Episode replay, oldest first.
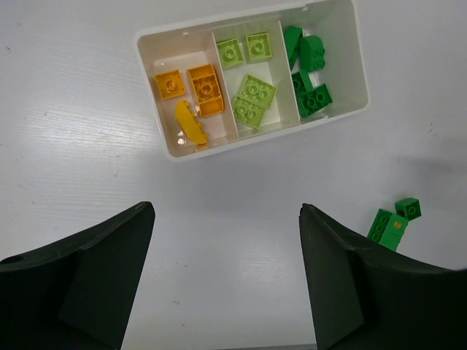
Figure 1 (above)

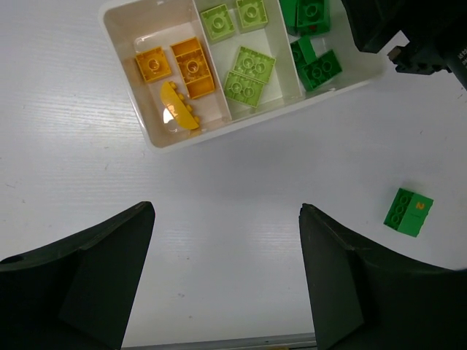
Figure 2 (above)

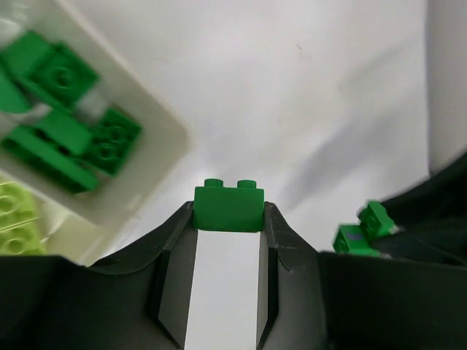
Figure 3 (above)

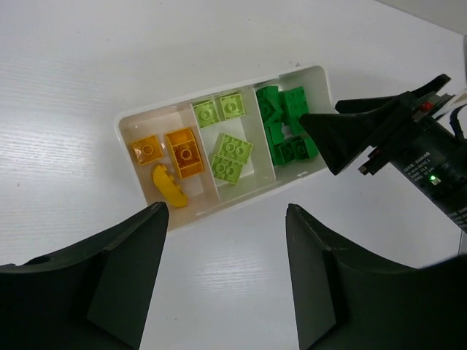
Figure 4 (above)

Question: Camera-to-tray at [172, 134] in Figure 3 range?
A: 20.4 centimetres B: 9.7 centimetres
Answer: A: 20.4 centimetres

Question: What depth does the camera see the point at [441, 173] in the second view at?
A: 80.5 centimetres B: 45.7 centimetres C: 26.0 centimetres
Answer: B: 45.7 centimetres

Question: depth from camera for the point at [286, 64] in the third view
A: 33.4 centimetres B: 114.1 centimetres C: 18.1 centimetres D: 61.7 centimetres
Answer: A: 33.4 centimetres

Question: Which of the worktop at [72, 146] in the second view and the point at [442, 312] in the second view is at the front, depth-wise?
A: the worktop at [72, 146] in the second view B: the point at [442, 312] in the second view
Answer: B: the point at [442, 312] in the second view

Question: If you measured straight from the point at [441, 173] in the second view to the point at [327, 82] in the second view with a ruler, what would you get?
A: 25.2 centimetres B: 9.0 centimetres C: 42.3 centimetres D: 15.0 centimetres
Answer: A: 25.2 centimetres

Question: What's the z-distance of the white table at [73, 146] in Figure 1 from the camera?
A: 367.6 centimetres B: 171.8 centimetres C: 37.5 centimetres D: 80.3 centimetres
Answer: C: 37.5 centimetres

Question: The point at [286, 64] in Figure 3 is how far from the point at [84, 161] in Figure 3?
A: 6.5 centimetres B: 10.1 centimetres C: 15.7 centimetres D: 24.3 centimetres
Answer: D: 24.3 centimetres

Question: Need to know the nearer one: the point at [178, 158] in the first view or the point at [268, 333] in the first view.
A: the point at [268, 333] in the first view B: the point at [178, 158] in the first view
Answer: B: the point at [178, 158] in the first view

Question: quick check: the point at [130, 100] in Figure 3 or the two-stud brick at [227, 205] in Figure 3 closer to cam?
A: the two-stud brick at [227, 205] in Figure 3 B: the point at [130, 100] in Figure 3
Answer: A: the two-stud brick at [227, 205] in Figure 3

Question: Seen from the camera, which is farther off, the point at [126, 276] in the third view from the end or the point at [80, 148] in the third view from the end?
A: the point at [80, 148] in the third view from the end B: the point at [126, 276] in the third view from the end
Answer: A: the point at [80, 148] in the third view from the end

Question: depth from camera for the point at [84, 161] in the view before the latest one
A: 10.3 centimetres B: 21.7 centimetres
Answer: B: 21.7 centimetres

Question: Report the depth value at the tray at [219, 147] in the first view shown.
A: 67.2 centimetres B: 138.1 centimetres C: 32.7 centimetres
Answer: C: 32.7 centimetres

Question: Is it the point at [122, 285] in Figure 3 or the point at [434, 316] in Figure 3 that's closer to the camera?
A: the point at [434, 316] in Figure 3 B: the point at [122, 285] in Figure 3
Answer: A: the point at [434, 316] in Figure 3

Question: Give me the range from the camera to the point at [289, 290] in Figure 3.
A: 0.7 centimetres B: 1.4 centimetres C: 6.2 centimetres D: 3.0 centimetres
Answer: C: 6.2 centimetres

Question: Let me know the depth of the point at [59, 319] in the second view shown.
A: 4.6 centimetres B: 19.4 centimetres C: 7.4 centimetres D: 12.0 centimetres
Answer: C: 7.4 centimetres

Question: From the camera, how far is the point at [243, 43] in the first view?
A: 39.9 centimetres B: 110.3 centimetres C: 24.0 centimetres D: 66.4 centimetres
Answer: A: 39.9 centimetres

